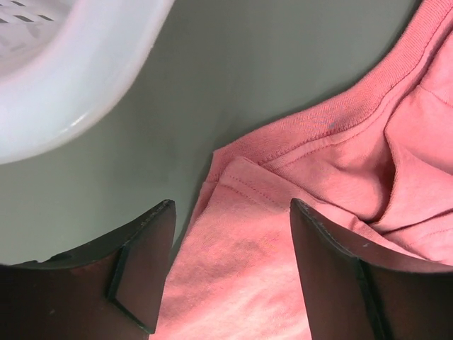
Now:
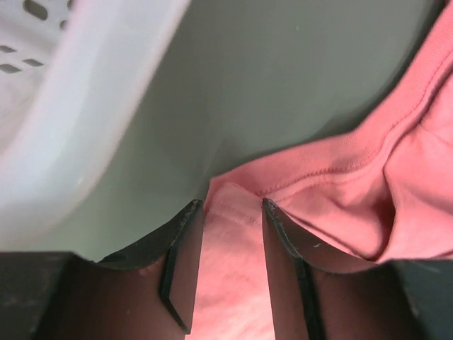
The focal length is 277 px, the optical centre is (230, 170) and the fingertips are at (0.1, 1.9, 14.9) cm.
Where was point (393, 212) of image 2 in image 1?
[393, 172]
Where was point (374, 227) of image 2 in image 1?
[375, 188]
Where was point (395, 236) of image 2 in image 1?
[395, 195]
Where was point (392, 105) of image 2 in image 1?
[389, 65]
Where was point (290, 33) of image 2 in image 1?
out of view
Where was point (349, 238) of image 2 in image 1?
[350, 201]
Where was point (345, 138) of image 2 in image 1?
[342, 100]
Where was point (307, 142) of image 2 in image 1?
[305, 107]
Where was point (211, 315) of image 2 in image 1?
[222, 286]
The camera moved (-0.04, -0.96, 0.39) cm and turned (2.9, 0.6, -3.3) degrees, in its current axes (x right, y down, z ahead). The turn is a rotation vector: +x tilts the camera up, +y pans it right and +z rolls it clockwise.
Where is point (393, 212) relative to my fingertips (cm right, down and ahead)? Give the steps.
Same point in image 1: (393, 172)
Lens distortion: small
With the camera's turn undone = (393, 172) rotated by (-2.9, -0.6, 3.3) degrees = (389, 195)
Disparity in y = 195 - 212 = -17 px
Pixels from centre = 195 - 170 = 25 px
Depth = (focal length * move down - pixels from centre * move ahead) / disparity = (277 * (-0.96) - 25 * 0.39) / (-17) = (-265.92 - 9.75) / (-17) = -275.67 / (-17) = 16.2 cm
Right of the camera = (x - centre x) * depth / focal length = (393 - 230) * 16.2 / 277 = 9.5 cm
Down from the camera = (y - centre y) * depth / focal length = (212 - 170) * 16.2 / 277 = 2.5 cm
From the fingertips = (right, down, depth) - fingertips = (9.5, 2.5, 16.2) - (0.1, 1.9, 14.9) = (9.4, 0.6, 1.3) cm
If I closed now, would that point be between the fingertips? no
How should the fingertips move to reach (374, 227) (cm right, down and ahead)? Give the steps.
Same point in image 1: (375, 188)
Lens distortion: small
With the camera's turn undone = (375, 188) rotated by (-2.9, -0.6, 3.3) degrees = (370, 210)
Disparity in y = 210 - 227 = -17 px
Pixels from centre = 210 - 170 = 40 px
Depth = (focal length * move down - pixels from centre * move ahead) / disparity = (277 * (-0.96) - 40 * 0.39) / (-17) = (-265.92 - 15.6) / (-17) = -281.52 / (-17) = 16.6 cm
Right of the camera: about 8.8 cm
Down from the camera: about 3.5 cm
From the fingertips = (right, down, depth) - fingertips = (8.8, 3.5, 16.6) - (0.1, 1.9, 14.9) = (8.7, 1.6, 1.7) cm
If I closed now, would that point be between the fingertips? no
